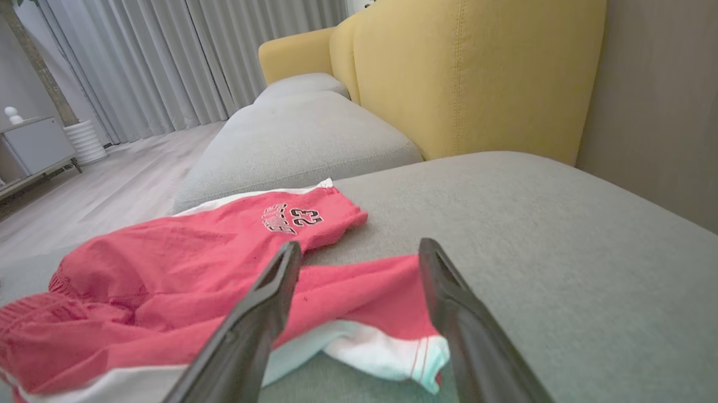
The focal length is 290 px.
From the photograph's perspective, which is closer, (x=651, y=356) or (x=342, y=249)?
(x=651, y=356)

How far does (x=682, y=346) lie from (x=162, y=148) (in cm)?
322.6

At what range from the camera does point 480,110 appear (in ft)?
1.824

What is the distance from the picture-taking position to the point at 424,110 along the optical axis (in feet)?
2.169

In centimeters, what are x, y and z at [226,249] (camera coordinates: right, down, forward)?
(-12.7, 4.6, 27.8)

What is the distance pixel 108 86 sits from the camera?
3086 millimetres

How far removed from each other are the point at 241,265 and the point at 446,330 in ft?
0.652

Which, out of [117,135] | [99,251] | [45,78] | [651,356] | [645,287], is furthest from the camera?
[117,135]

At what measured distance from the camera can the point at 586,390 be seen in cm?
14.5

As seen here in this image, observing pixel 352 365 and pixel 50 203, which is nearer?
pixel 352 365

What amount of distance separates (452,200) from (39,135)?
307.9 cm

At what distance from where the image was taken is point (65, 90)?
277.5 centimetres

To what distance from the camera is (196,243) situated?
0.278 meters

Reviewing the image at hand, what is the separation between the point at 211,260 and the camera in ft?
0.839

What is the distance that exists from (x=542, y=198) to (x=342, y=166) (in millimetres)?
394

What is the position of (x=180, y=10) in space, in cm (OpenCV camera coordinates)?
(-175.9, -188.9, 296.0)

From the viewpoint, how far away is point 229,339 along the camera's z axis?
0.220ft

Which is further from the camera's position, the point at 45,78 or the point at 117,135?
the point at 117,135

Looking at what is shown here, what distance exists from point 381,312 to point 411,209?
0.540ft

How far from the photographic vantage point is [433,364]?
0.139 m

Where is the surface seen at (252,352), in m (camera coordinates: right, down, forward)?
(-0.026, 0.037, 0.068)

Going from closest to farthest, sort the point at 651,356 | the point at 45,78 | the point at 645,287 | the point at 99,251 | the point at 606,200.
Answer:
1. the point at 651,356
2. the point at 645,287
3. the point at 99,251
4. the point at 606,200
5. the point at 45,78

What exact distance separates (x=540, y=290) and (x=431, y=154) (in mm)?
495
